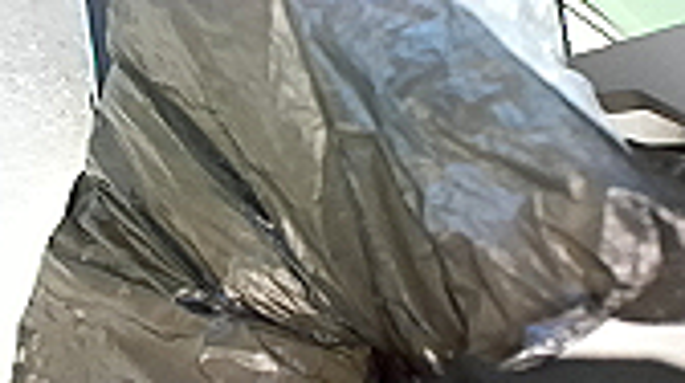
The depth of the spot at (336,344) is 14 centimeters.
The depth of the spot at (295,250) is 14 centimeters.
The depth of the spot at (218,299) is 14 centimeters.
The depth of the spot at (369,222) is 13 centimeters.
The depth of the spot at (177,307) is 14 centimeters.
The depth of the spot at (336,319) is 14 centimeters.
